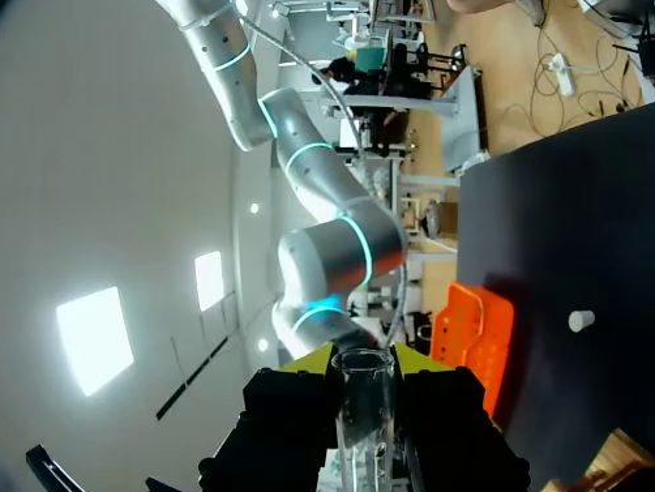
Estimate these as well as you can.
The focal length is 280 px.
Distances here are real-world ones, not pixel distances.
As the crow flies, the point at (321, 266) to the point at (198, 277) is 9.4 feet.
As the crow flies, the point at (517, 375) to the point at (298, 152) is 1.7 feet.
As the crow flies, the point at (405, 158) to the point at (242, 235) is 9.3 feet.
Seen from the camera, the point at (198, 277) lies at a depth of 9.2 feet.
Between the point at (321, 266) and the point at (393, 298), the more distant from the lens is the point at (393, 298).
